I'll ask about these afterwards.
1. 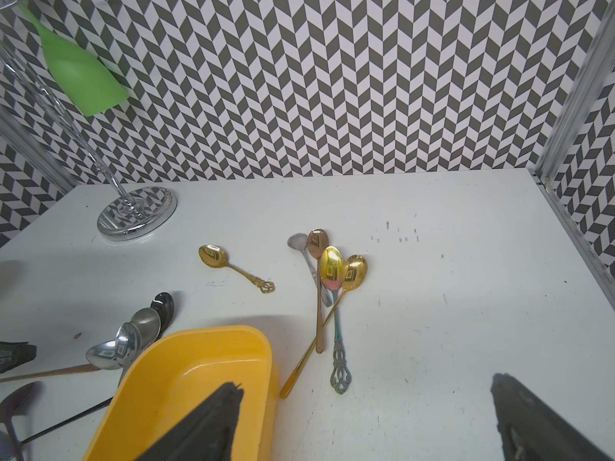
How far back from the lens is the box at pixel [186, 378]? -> 0.359 metres
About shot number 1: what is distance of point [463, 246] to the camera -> 0.411 metres
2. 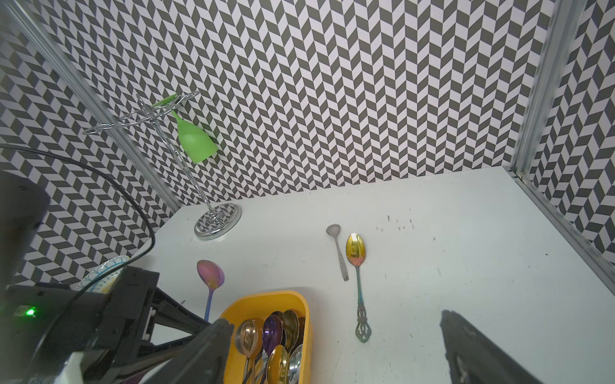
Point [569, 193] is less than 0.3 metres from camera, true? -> no
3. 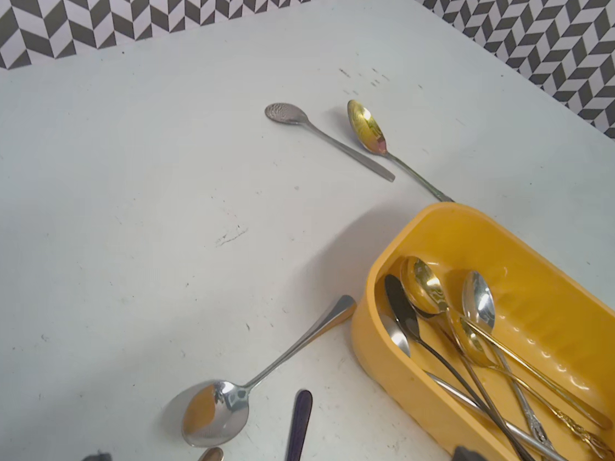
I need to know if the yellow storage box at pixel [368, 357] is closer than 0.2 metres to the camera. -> no
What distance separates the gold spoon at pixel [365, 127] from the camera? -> 0.452 metres
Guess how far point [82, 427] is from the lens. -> 0.217 metres
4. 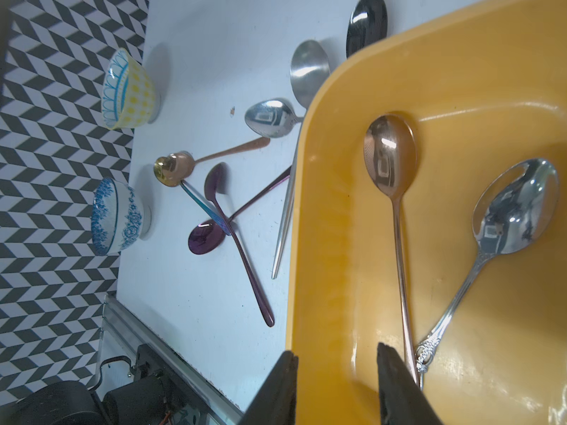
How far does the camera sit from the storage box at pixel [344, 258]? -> 0.184 metres
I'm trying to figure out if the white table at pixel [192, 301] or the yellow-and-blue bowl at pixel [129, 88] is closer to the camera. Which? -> the white table
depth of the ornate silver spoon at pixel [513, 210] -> 0.106 metres
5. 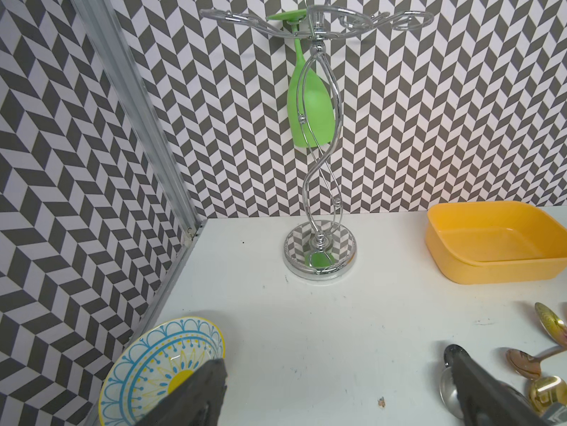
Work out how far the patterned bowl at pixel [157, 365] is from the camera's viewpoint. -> 0.324 metres
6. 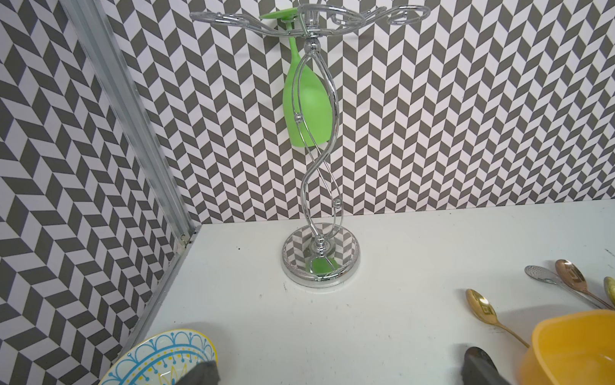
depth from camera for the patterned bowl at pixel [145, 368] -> 0.296 metres
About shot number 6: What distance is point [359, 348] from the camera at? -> 0.333 metres
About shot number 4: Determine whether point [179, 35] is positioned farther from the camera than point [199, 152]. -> yes
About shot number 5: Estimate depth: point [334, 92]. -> 0.299 metres
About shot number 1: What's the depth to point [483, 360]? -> 0.291 metres
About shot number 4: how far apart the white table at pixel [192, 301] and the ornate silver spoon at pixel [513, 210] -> 0.365 metres
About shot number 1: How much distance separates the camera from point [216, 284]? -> 0.462 metres
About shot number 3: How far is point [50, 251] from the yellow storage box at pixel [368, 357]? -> 0.262 metres
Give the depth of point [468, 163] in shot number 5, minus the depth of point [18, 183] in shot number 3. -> 0.172 metres
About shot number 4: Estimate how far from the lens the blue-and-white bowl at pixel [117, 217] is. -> 0.404 metres
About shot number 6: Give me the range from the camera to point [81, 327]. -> 0.356 metres
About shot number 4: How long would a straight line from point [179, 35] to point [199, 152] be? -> 0.225 metres
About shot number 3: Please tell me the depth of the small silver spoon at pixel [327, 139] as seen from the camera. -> 0.449 metres
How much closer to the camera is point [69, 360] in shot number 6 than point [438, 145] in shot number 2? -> 0.256 metres
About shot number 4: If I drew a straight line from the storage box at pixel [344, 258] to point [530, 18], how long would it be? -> 0.156 metres
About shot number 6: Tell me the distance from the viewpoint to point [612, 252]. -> 0.429 metres
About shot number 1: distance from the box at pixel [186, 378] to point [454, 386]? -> 0.339 metres
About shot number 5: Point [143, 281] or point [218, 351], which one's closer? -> point [218, 351]
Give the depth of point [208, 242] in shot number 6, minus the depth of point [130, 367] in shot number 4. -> 0.097 metres
